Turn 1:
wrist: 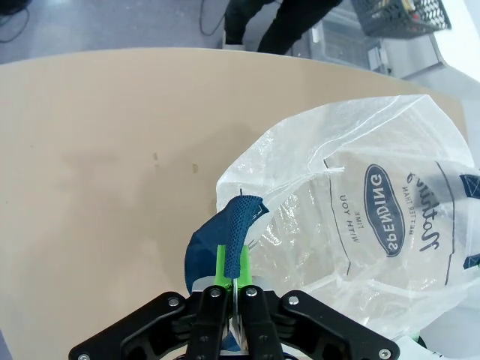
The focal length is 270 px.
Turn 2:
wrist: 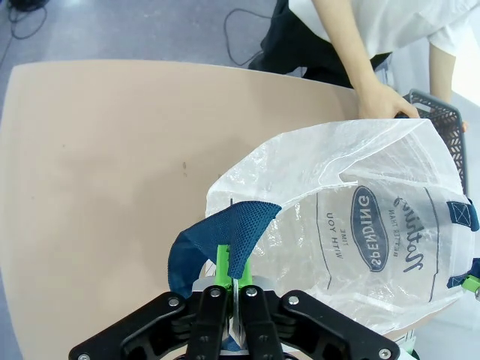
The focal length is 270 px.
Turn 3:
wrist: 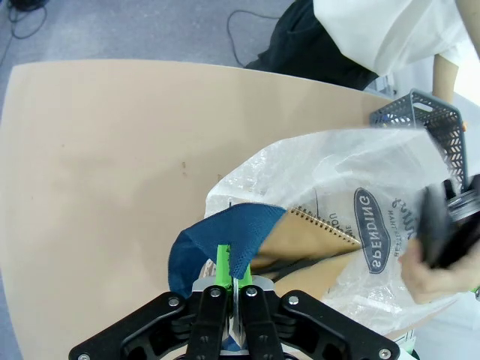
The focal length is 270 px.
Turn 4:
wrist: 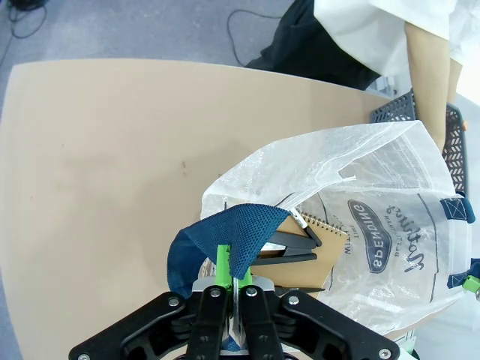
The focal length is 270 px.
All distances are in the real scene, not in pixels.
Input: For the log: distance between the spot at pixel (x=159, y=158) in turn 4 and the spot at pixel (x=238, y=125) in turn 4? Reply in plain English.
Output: Best guess: 13.3cm.
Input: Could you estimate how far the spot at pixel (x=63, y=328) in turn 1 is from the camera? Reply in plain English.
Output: That's 31.9cm.
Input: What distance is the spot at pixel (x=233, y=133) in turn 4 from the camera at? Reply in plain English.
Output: 42.1cm from the camera.
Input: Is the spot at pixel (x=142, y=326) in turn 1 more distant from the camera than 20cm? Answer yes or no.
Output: No.
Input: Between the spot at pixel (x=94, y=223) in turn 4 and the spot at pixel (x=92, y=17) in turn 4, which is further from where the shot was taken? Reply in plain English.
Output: The farther one is the spot at pixel (x=92, y=17) in turn 4.
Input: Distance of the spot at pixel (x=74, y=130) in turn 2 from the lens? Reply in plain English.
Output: Roughly 35.0cm.
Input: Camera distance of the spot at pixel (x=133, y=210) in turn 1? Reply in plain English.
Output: Its depth is about 35.5cm.
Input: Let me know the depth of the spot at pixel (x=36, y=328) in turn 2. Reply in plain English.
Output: The depth is 31.8cm.
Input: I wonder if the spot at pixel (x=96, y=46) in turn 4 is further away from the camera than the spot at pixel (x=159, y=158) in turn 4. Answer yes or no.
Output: Yes.
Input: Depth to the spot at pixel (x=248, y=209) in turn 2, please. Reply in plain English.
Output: Depth: 13.9cm.
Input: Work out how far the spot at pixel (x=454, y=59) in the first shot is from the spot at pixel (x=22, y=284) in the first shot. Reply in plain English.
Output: Straight line: 115.9cm.
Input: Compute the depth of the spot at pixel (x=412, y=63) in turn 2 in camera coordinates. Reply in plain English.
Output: Somewhere near 109.5cm.
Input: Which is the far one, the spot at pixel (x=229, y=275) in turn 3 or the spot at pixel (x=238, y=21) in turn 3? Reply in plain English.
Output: the spot at pixel (x=238, y=21) in turn 3
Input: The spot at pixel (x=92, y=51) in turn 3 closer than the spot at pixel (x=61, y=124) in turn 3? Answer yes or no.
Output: No.
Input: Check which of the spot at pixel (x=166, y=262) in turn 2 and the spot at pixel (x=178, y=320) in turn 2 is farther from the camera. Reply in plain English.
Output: That's the spot at pixel (x=166, y=262) in turn 2.
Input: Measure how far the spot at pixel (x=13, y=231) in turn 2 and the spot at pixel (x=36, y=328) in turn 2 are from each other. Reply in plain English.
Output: roughly 17.0cm
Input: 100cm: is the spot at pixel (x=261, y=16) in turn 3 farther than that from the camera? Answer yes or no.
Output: Yes.
